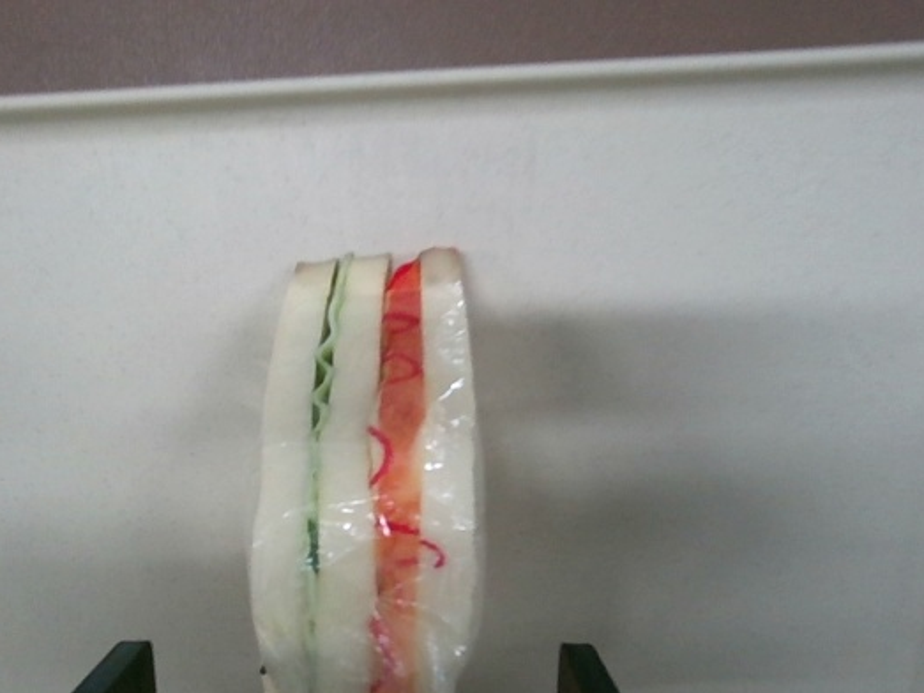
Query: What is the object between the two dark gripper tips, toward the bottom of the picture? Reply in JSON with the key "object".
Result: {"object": "wrapped sandwich"}
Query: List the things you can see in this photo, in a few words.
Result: Wrapped sandwich, white tray, brown surface, dark gripper tips
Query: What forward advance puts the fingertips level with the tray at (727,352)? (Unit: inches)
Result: 1.8 in
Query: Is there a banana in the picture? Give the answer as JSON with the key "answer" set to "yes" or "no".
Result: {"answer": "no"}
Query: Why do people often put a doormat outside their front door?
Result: It lets people wipe dirt and water off their shoes before going inside.
